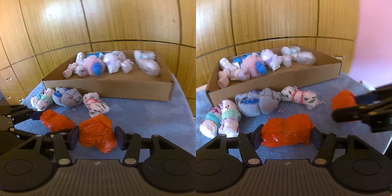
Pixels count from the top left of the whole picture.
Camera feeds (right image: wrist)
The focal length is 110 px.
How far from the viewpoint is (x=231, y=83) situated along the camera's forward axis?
25.1 centimetres

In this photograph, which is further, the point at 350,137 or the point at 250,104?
the point at 250,104

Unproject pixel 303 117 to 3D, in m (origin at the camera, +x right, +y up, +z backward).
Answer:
(0.011, -0.023, -0.133)

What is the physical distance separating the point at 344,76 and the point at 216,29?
423 mm

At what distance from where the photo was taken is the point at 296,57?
0.347 metres

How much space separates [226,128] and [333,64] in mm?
253

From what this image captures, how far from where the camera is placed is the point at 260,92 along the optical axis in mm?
179

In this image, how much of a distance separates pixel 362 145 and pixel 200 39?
1.467 ft

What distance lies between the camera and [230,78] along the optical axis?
0.846 ft

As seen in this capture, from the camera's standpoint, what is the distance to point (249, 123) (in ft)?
0.551

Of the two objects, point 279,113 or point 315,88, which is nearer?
point 279,113

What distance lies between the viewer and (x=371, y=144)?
0.460 feet

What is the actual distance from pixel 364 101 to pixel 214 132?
0.222 metres

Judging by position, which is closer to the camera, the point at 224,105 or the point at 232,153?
the point at 232,153

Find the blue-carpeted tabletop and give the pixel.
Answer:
[333,84]

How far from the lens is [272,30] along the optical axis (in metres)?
0.340

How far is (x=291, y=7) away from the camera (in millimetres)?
310

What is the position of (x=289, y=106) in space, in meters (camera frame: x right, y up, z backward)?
(-0.009, -0.015, -0.204)

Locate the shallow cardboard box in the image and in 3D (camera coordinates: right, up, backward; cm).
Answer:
[276,79], at (-3.2, 3.4, -20.1)
